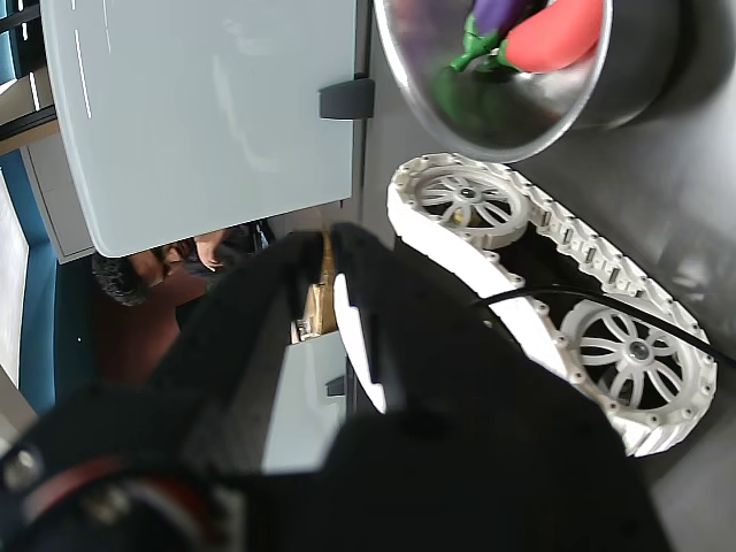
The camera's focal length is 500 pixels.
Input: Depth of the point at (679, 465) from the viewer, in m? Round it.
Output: 0.29 m
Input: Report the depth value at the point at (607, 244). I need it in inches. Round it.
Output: 12 in
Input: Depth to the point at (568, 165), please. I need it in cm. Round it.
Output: 34 cm
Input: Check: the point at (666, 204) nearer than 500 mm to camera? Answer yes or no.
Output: yes
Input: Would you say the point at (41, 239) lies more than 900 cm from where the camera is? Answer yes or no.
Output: no
